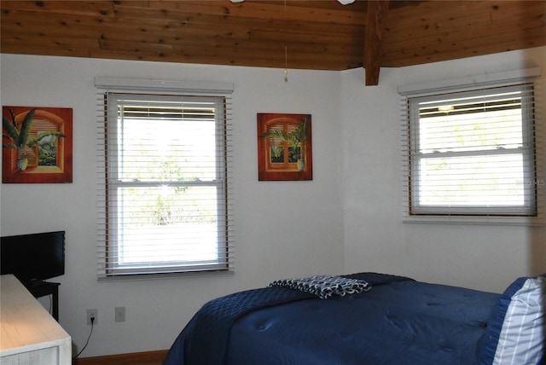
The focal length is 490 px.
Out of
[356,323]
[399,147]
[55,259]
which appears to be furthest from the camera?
[399,147]

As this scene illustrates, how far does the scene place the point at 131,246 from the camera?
3648 mm

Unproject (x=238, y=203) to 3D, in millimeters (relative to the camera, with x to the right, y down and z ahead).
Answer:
(-272, 164, 3848)

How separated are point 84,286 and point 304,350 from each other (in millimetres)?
2216

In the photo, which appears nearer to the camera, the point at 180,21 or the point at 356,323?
the point at 356,323

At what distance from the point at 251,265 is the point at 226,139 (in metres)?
1.01

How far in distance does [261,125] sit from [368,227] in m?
1.21

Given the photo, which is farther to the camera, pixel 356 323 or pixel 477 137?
pixel 477 137

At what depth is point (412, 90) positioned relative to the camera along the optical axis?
3908mm

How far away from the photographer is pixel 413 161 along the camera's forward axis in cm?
396

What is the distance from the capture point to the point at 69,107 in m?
3.52

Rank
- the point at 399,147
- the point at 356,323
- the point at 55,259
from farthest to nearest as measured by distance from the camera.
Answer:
the point at 399,147, the point at 55,259, the point at 356,323

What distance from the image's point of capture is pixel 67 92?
3.53 metres

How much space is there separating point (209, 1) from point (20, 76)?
144cm

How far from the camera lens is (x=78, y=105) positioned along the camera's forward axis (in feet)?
11.6

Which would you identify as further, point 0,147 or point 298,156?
point 298,156

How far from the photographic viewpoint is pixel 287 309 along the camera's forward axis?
226cm

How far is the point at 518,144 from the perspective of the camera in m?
3.61

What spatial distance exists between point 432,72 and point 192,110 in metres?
1.92

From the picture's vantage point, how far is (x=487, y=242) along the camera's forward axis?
3670 millimetres

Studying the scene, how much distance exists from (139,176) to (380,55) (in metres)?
2.06

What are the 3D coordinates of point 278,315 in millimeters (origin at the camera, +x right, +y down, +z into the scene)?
(25, 594, 2191)

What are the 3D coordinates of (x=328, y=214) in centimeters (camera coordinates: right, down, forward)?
(46, 26, 405)
